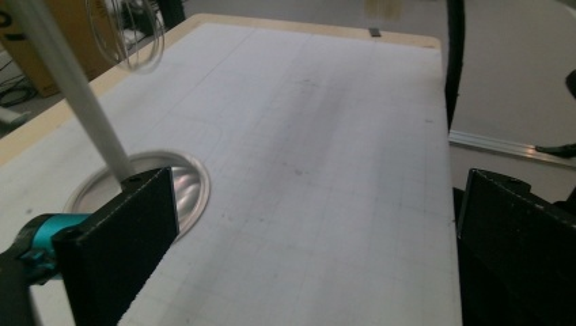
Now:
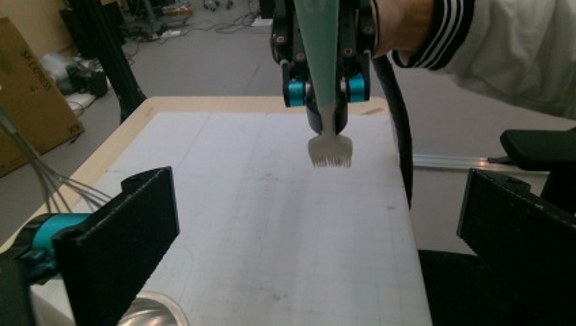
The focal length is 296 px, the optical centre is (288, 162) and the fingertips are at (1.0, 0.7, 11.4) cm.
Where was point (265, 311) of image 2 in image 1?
[285, 181]
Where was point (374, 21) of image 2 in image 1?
out of view
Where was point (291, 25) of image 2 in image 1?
out of view
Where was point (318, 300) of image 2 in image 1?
[340, 181]
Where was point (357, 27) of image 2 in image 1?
out of view
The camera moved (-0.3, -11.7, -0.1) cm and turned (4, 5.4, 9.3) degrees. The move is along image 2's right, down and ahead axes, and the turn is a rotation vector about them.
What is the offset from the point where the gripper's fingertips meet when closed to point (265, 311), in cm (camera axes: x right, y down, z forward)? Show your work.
In image 1: (285, 181)
Lens distortion: small
Corrected for the turn = (285, 181) rotated by (-4, -5.4, -9.3) degrees = (262, 204)
Disparity in y = 204 - 311 = -107 px
Pixels from centre = 204 - 162 = 42 px
Depth = (focal length * move down - pixels from centre * move ahead) / disparity = (296 * (-11.7) - 42 * (-0.1)) / (-107) = (-3463.2 - (-4.2)) / (-107) = -3459 / (-107) = 32.3 cm
Right of the camera = (x - centre x) * depth / focal length = (265 - 288) * 32.3 / 296 = -2.5 cm
Down from the camera = (y - centre y) * depth / focal length = (311 - 162) * 32.3 / 296 = 16.3 cm
From the fingertips = (right, down, depth) - fingertips = (-2.5, 16.3, 32.3) - (1.0, 0.7, 11.4) = (-3.5, 15.6, 20.9) cm
Between the fingers? no
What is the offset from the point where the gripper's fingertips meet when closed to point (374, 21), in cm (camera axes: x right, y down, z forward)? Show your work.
In image 1: out of view, so can't triangulate
Depth by eye: about 20.1 cm
Right of the camera = (x - centre x) * depth / focal length = (374 - 288) * 20.1 / 296 = 5.8 cm
Down from the camera = (y - centre y) * depth / focal length = (21 - 162) * 20.1 / 296 = -9.6 cm
From the fingertips = (right, down, depth) - fingertips = (5.8, -9.6, 20.1) - (1.0, 0.7, 11.4) = (4.8, -10.3, 8.7) cm
Between the fingers? no
